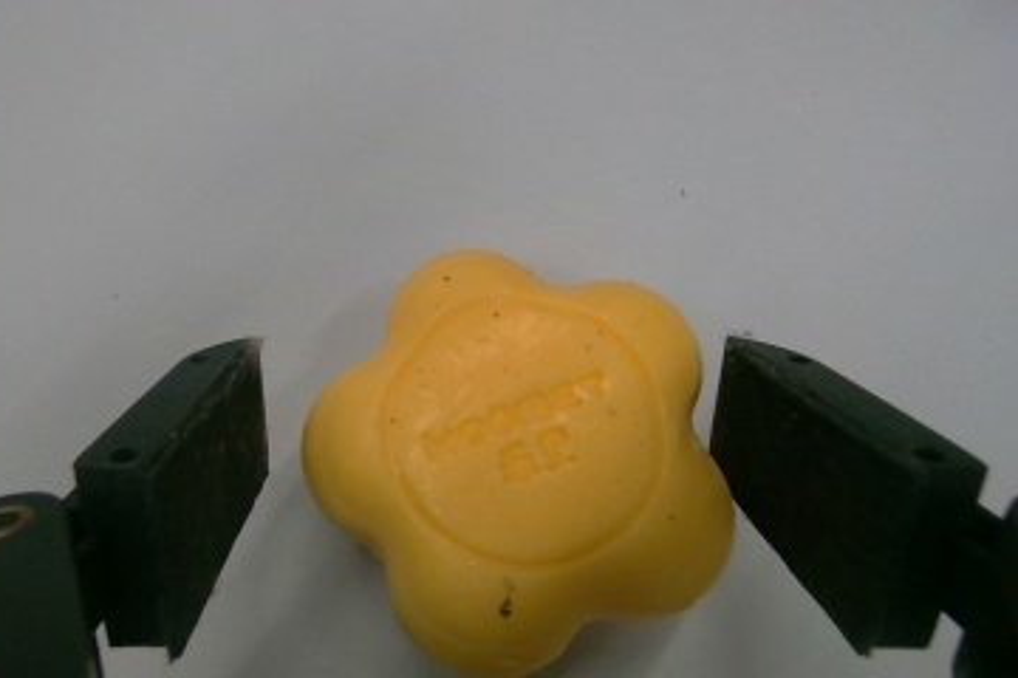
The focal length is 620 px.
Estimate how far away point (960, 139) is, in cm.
14.3
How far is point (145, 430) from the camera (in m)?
0.071
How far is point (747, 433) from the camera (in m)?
0.086
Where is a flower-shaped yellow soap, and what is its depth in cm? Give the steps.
Location: (510, 461)
Endpoints: (438, 262), (590, 621)
Size in the image = √((590 - 438)² + (621 - 262)²) = 390 px
Actual size ≈ 5.8 cm
Distance from the camera = focal length × actual size / size in the image = 620 × 5.8 / 390 = 9.2 cm
